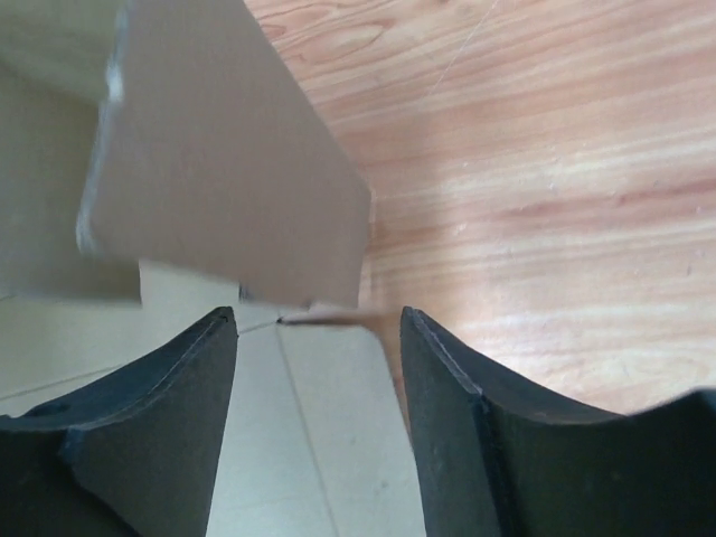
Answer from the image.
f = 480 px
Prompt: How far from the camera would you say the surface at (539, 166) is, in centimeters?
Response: Looks like 23.0 cm.

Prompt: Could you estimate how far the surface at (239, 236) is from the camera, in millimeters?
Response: Estimated at 113 mm.

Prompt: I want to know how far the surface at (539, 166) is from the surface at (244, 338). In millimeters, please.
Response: Close to 170 mm.

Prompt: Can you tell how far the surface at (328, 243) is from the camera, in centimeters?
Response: 18.1 cm or so.

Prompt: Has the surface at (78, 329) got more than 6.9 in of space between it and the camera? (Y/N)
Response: Y

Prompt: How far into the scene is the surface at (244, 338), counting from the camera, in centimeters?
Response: The camera is 25.4 cm from the surface at (244, 338).

